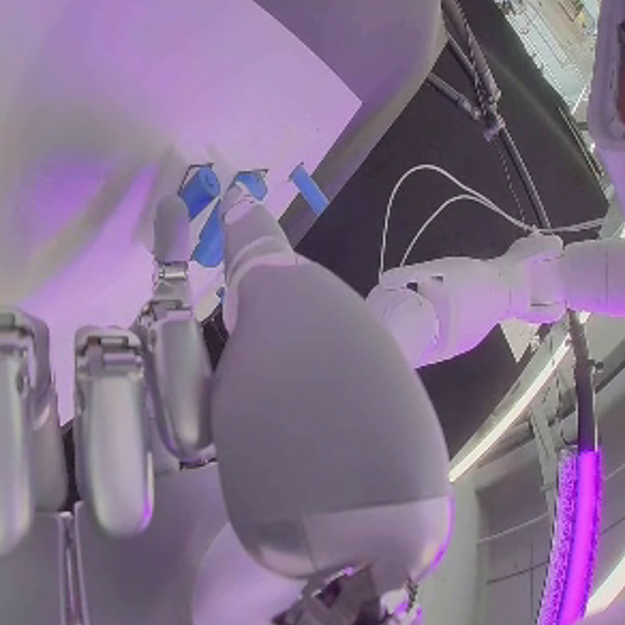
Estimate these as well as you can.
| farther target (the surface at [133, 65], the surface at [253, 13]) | the surface at [253, 13] |
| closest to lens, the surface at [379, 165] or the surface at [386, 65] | the surface at [386, 65] |
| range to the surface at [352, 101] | 28.4 centimeters |
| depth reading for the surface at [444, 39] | 51.1 centimeters |
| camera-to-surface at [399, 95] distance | 47.1 centimeters |
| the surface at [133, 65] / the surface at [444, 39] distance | 69.4 centimeters |
